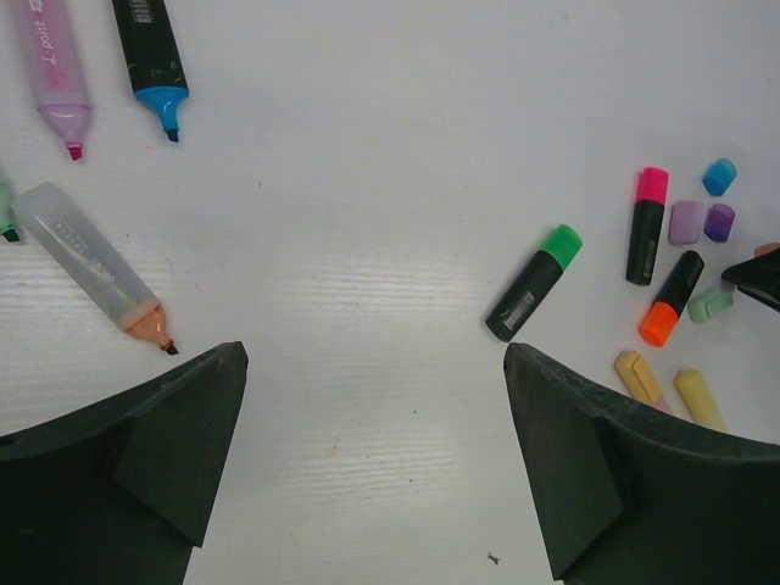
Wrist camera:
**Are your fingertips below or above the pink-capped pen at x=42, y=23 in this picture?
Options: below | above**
below

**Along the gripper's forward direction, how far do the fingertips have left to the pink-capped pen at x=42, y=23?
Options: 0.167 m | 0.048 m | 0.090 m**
0.167 m

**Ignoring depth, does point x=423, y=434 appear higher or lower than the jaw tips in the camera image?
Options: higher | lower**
lower

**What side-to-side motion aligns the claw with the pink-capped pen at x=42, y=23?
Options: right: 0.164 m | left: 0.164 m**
left: 0.164 m

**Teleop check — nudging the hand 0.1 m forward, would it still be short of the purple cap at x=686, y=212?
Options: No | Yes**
Yes

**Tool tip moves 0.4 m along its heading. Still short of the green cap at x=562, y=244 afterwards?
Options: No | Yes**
No

